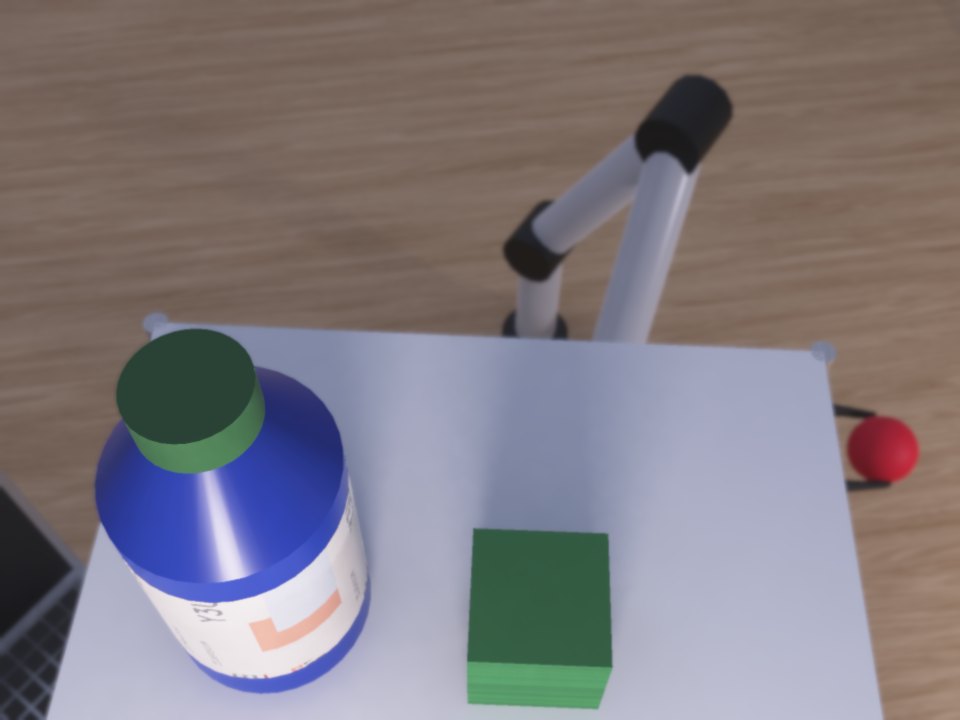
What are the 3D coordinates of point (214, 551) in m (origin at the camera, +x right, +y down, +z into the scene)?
(-0.061, 0.044, 0.240)

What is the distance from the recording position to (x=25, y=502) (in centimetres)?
88.7

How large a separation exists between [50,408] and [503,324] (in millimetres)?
473

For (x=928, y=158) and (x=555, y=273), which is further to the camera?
(x=928, y=158)

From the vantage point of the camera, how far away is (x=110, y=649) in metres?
0.32

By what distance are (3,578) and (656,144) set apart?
0.65 m

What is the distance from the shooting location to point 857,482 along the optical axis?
89.1 centimetres

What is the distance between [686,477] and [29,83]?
1251 millimetres

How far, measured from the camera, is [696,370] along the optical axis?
0.38 meters

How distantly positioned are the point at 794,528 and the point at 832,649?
41 mm

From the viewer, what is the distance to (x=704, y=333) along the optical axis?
3.729ft

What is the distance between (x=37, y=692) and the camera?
0.90m

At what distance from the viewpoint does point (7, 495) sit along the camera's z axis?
868 mm

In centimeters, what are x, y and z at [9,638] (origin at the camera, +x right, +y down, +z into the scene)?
(-41.6, 24.6, 93.0)

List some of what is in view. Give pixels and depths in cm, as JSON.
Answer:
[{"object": "cube", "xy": [539, 619], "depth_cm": 28.7}, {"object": "ball", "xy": [882, 449], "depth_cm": 89.0}]

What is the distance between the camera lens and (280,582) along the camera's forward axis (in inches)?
10.03

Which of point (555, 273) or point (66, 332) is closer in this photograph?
point (555, 273)

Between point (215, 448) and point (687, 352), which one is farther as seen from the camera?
point (687, 352)
